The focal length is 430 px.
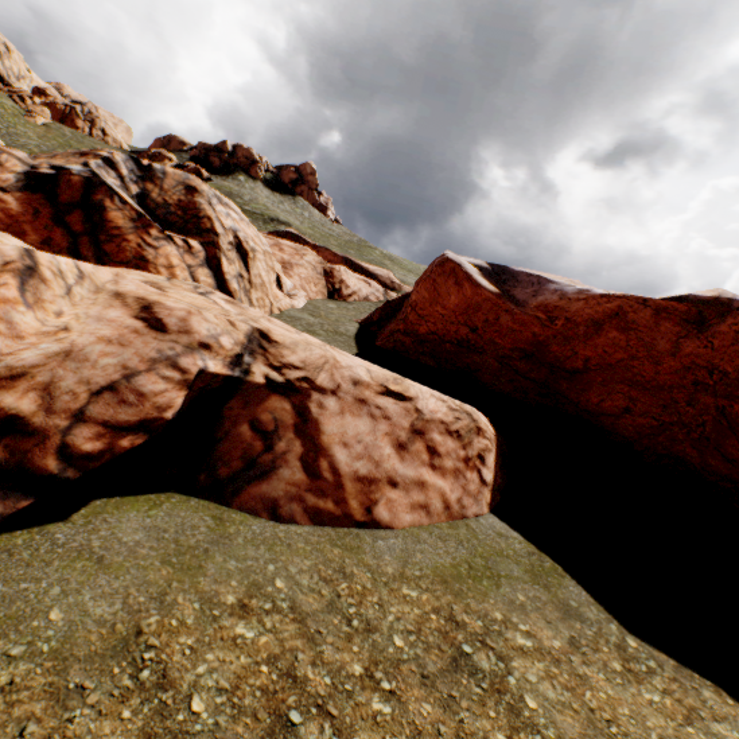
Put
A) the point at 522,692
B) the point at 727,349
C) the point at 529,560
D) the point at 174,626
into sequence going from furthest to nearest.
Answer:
1. the point at 727,349
2. the point at 529,560
3. the point at 522,692
4. the point at 174,626

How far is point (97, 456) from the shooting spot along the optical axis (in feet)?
23.8

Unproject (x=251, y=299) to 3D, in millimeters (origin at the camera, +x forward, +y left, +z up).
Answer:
(22002, 5932, 3566)

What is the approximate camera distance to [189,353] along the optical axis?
865 centimetres

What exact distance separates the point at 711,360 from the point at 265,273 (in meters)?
20.3

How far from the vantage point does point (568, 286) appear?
1713 cm

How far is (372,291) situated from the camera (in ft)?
112

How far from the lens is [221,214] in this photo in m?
21.3

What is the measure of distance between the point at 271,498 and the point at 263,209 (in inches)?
2161

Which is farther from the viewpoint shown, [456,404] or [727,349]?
[727,349]

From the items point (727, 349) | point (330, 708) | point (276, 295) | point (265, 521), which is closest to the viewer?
point (330, 708)

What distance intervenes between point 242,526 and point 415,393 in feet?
18.5

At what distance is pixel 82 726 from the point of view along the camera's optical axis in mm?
4780

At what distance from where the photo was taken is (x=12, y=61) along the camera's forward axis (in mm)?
81829

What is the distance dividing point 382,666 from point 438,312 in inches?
628

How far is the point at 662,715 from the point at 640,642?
1437 mm

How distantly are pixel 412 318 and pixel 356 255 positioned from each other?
33459 mm

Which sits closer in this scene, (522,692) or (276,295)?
(522,692)

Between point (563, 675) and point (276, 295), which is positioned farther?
point (276, 295)

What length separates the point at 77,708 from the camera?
193 inches

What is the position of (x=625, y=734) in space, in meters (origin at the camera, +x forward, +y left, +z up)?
(6.34, -3.84, -5.45)

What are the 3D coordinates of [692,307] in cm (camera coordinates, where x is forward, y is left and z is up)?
(1411, -1097, 212)

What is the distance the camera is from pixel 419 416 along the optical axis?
11393 millimetres
